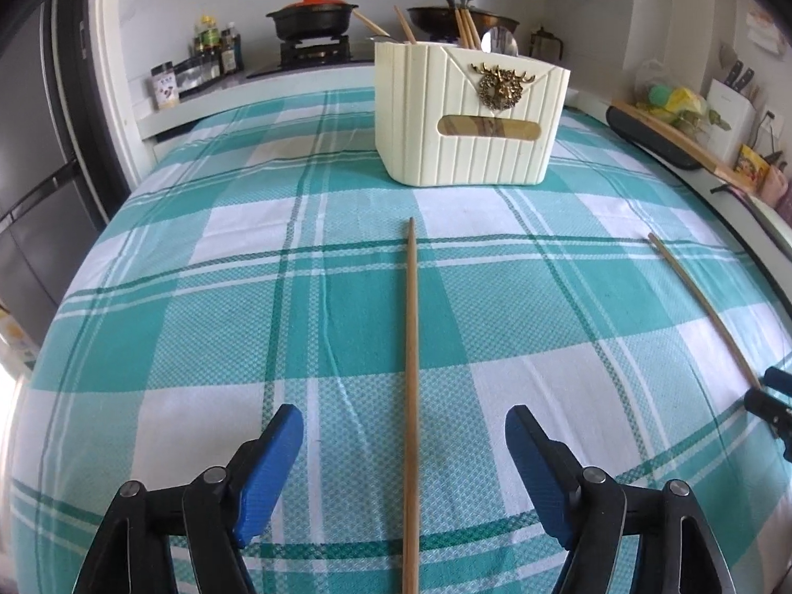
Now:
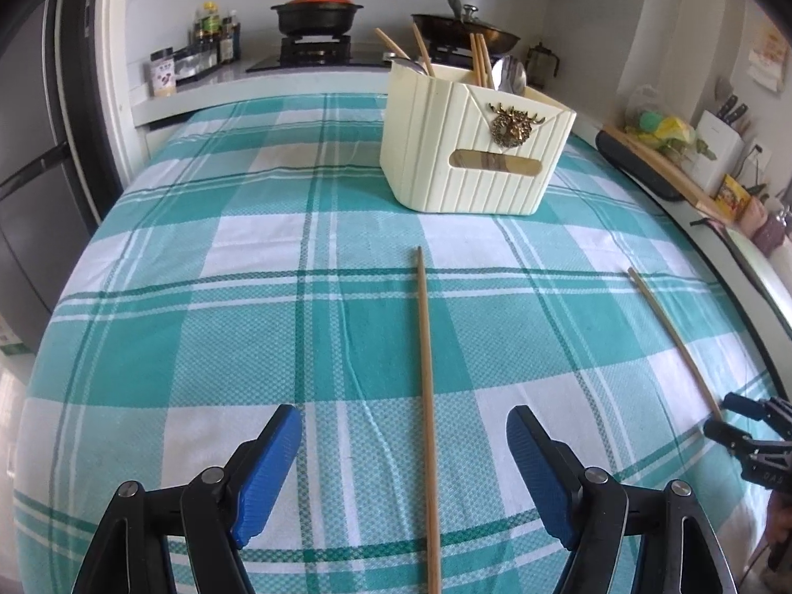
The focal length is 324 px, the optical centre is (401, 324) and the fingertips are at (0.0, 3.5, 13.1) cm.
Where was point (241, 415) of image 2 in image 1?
[211, 395]
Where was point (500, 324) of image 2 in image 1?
[503, 291]
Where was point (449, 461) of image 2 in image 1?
[435, 447]
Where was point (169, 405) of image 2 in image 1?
[146, 388]
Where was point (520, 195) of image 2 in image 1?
[522, 162]
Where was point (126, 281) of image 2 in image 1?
[122, 276]
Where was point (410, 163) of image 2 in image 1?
[398, 134]
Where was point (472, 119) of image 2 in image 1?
[456, 81]
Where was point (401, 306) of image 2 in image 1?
[388, 277]
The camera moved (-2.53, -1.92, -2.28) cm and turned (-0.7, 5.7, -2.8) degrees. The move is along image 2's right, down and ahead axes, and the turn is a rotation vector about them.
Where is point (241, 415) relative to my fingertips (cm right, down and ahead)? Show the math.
Same point in image 1: (211, 395)
Lens distortion: too large to triangulate
Depth ~ 15.1 cm
Right of the camera ~ -8.4 cm
Down from the camera ~ 4.8 cm
Offset = (right, down, depth) - fingertips = (-8.4, 4.8, 15.1) - (0.0, 3.5, 13.1) = (-8.4, 1.3, 2.0) cm
Would the fingertips close on that exact spot? no
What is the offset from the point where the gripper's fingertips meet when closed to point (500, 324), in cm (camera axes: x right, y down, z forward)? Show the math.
Same point in image 1: (503, 291)
Lens distortion: small
With the camera's turn undone = (503, 291) rotated by (0.7, -5.7, 2.8) degrees = (470, 292)
Shift in y = 292 - 324 = -32 px
Pixels from centre = 292 - 324 = -32 px
Depth = (focal length * move down - pixels from centre * move ahead) / shift = (324 * (-1.92) - (-32) * (-2.28)) / (-32) = (-622.08 - 72.96) / (-32) = -695.04 / (-32) = 21.7 cm
Right of the camera ~ 6.9 cm
Down from the camera ~ 0.0 cm
Offset = (right, down, depth) - fingertips = (6.9, 0.0, 21.7) - (0.0, 3.5, 13.1) = (6.9, -3.5, 8.6) cm
Would the fingertips close on that exact spot? no
